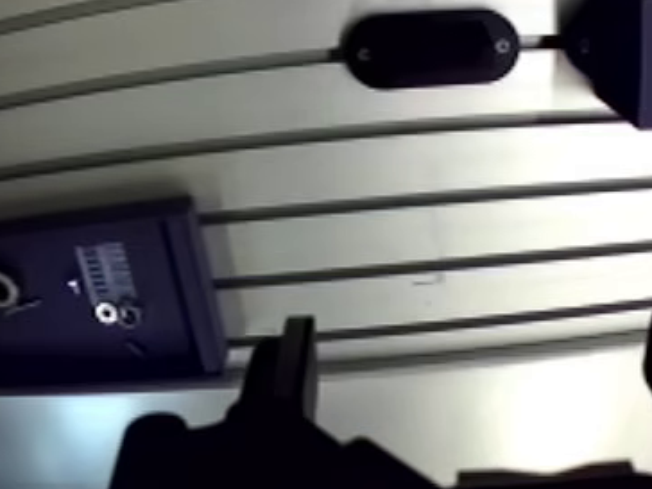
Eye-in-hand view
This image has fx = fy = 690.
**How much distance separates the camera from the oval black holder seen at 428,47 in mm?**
386

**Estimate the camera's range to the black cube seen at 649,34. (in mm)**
324

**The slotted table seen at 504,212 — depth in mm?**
449

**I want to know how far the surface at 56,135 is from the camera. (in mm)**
427

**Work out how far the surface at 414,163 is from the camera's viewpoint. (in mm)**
435

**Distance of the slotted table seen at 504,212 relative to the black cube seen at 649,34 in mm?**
163

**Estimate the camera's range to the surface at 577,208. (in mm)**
448

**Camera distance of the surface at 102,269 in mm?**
463

